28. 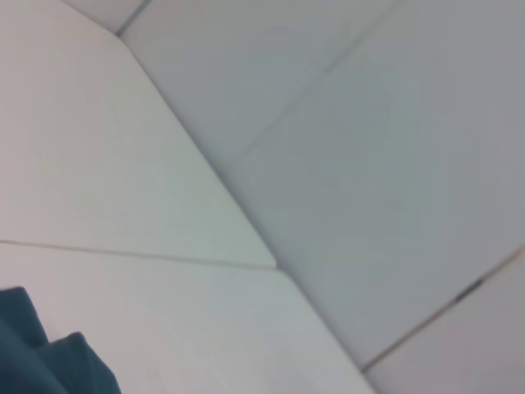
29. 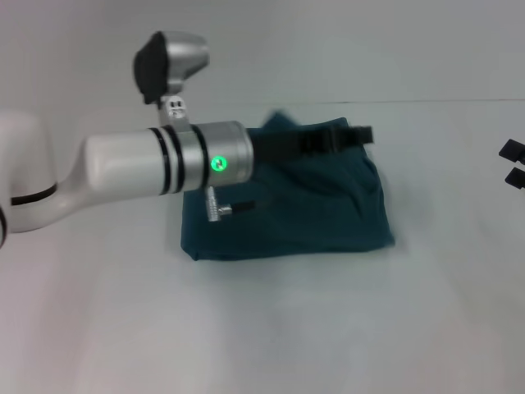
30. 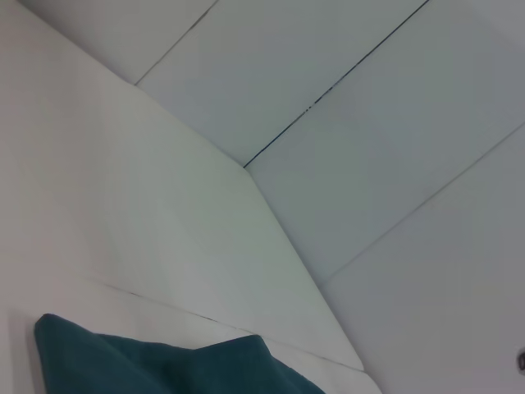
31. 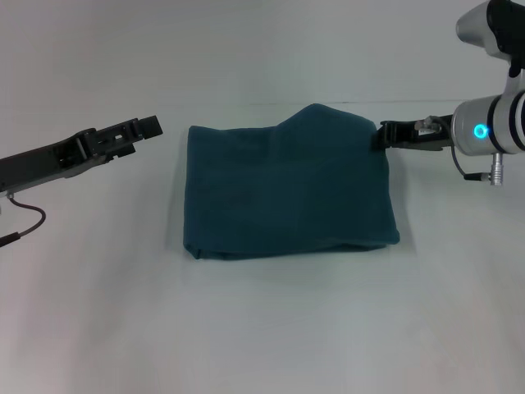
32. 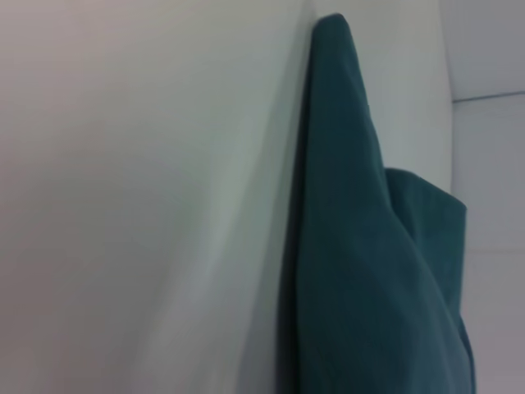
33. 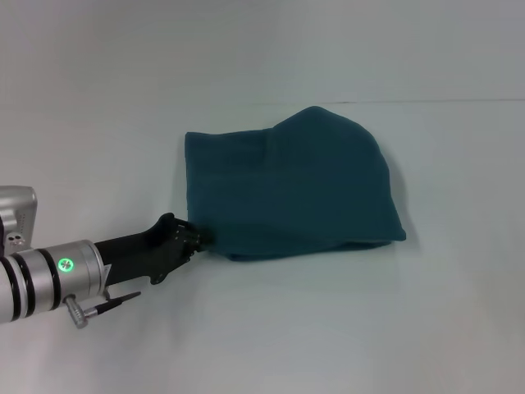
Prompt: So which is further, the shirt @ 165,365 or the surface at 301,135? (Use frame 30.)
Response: The surface at 301,135 sits farther back.

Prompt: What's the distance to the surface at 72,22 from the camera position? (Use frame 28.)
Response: About 80.4 centimetres from the camera.

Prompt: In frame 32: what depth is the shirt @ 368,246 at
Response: Maybe 21.0 centimetres.

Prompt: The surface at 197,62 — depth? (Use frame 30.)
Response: That's 98.4 centimetres.

